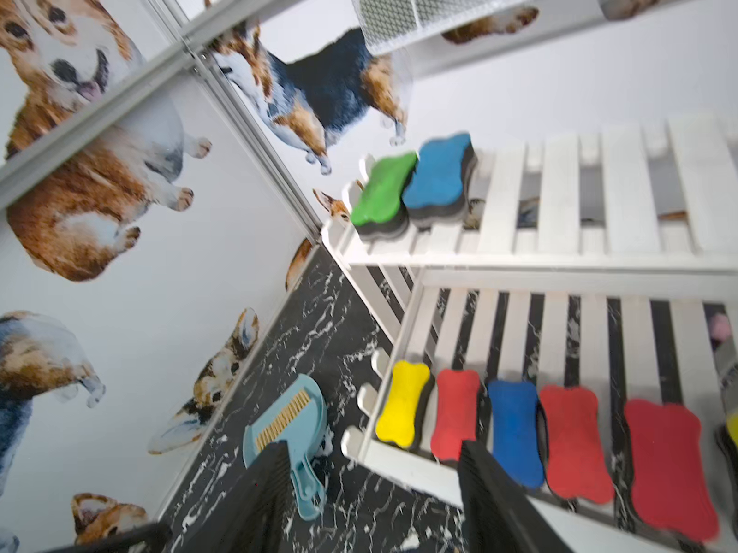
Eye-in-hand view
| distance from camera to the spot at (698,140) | 16.4 centimetres |
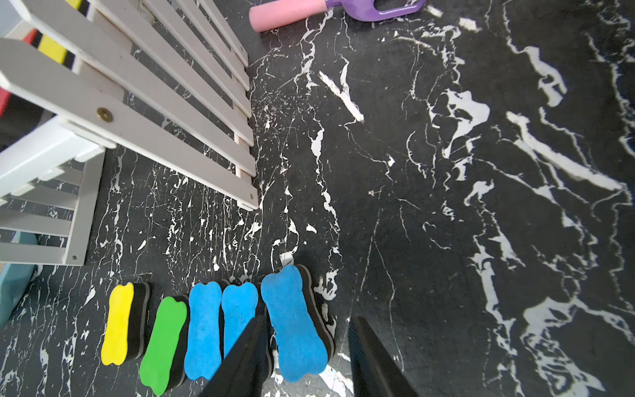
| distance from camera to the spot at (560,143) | 15.0 centimetres |
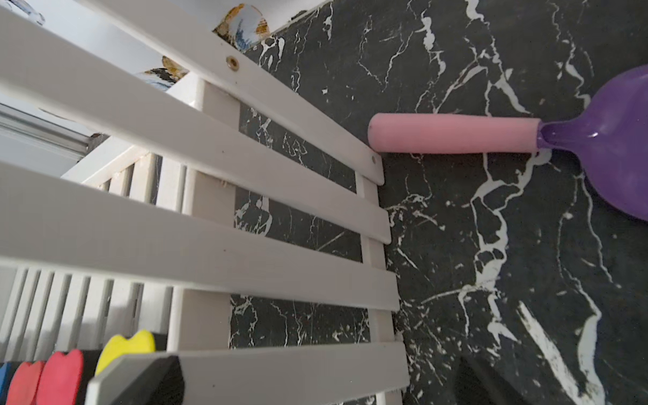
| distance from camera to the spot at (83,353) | 16.4 centimetres |
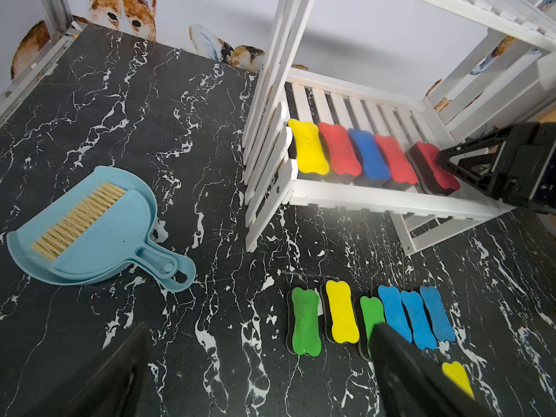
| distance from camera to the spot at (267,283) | 31.8 centimetres |
